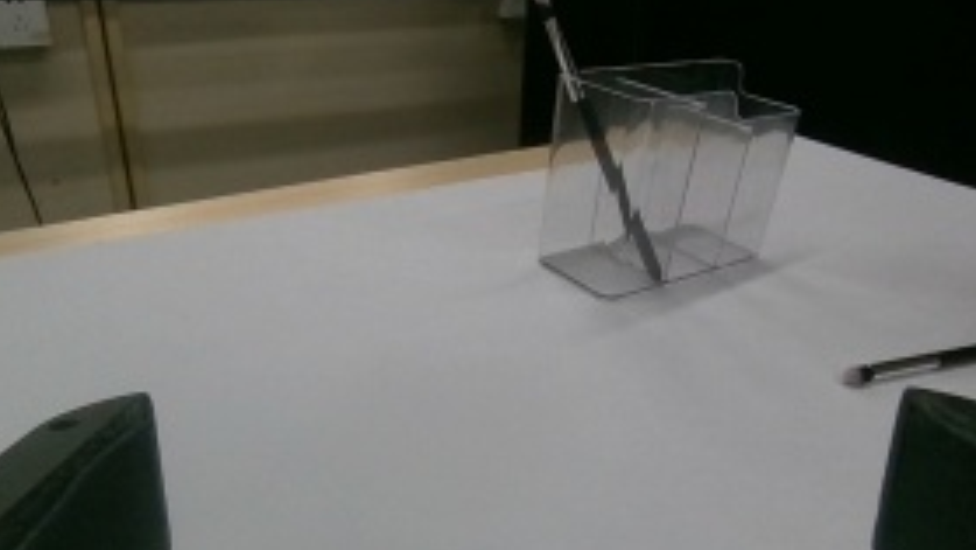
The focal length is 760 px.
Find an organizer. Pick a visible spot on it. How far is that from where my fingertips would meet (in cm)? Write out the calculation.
Where the fingertips would meet: pixel (510, 422), depth ≈ 11.4 cm
Organizer: pixel (697, 134), depth ≈ 36.1 cm
Ahead = object depth − fingertip depth = 36.1 − 11.4 = 24.7 cm
Right of the fingertips ≈ 11.0 cm
Down from the fingertips ≈ -12.1 cm
Distance = √(ahead² + right² + down²) = √(24.7² + 11.0² + (-12.1)²) = 29.6 cm
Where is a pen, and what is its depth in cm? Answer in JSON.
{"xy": [872, 373], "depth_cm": 33.0}
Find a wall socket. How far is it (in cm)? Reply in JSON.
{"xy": [8, 22], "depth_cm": 120.3}
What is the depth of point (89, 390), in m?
0.296
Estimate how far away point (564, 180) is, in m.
0.385
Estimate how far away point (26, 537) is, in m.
0.061
